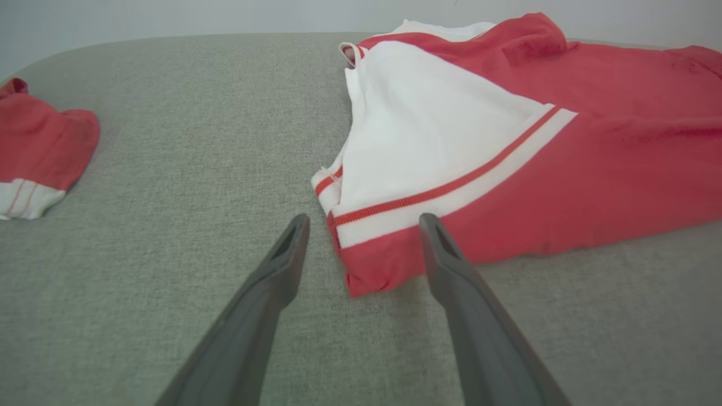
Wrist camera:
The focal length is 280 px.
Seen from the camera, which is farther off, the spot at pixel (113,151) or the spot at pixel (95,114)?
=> spot at pixel (95,114)
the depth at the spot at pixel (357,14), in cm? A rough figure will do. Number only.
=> 47
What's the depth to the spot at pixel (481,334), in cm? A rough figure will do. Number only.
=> 6
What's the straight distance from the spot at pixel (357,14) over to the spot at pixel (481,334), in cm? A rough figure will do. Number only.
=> 55
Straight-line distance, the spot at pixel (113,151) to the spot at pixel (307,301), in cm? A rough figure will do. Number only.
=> 16
